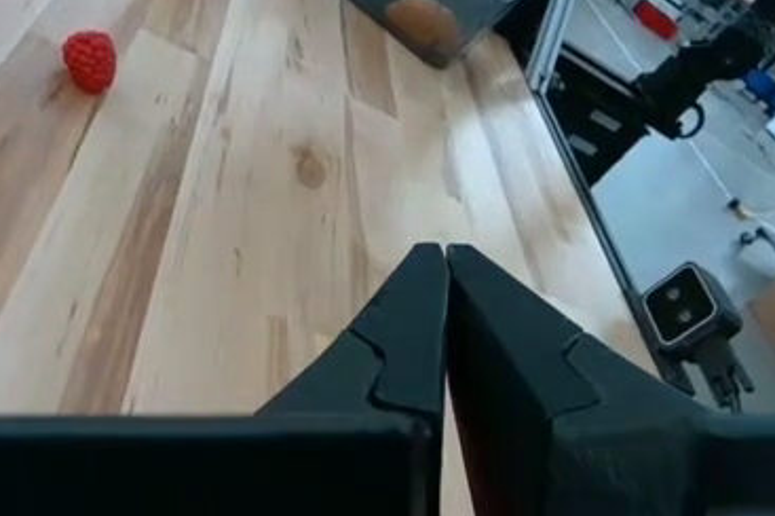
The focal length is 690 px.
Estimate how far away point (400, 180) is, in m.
0.42
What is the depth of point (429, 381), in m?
0.06
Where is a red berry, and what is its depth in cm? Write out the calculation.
Location: (89, 49)
Opposite edges: (82, 33), (101, 91)
Apparent size = sqrt((101 - 82)^2 + (91 - 33)^2) = 61 px
True size: about 2.8 cm
Distance from the camera = focal length * true size / apparent size = 690 * 2.8 / 61 = 31.7 cm
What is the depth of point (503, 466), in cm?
7.3
